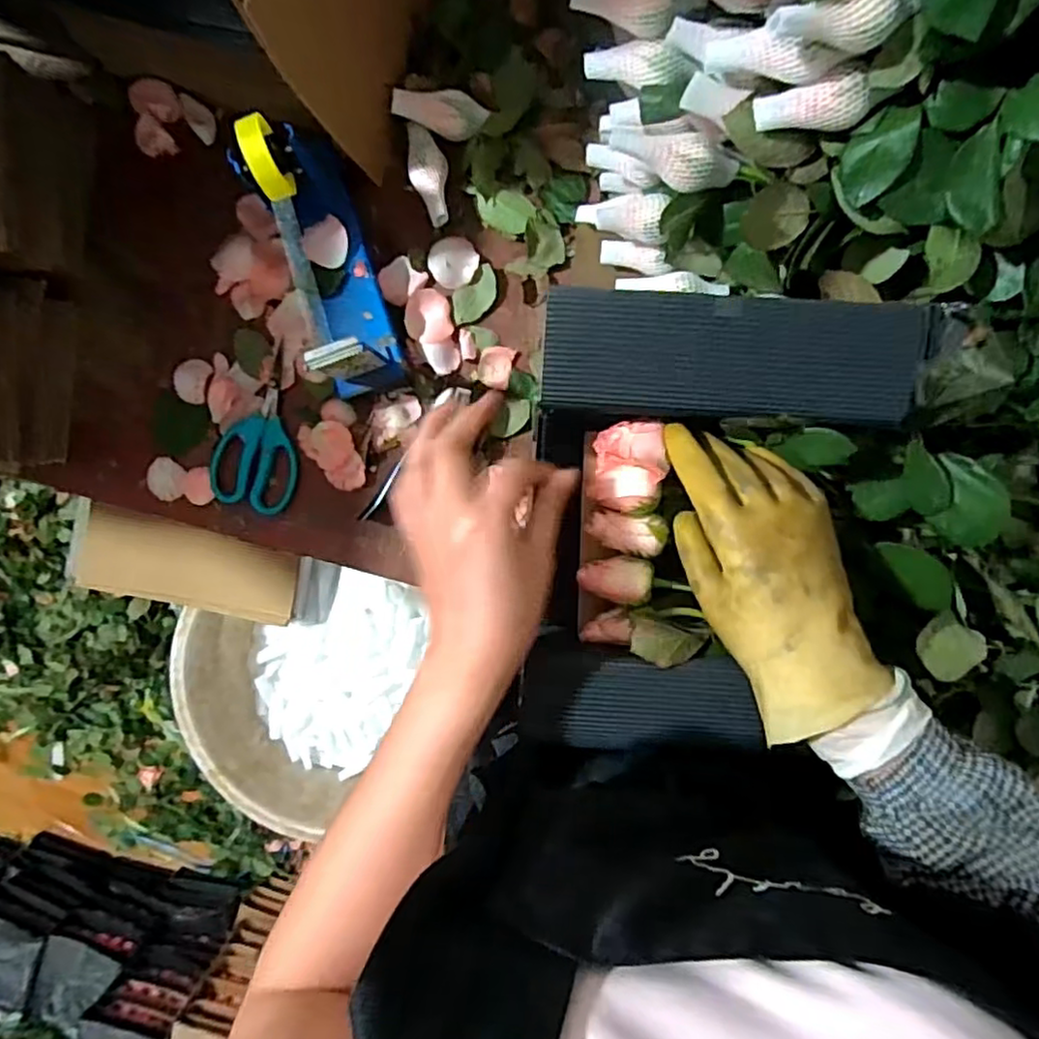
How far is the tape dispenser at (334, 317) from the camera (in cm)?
50.2
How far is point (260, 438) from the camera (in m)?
0.565
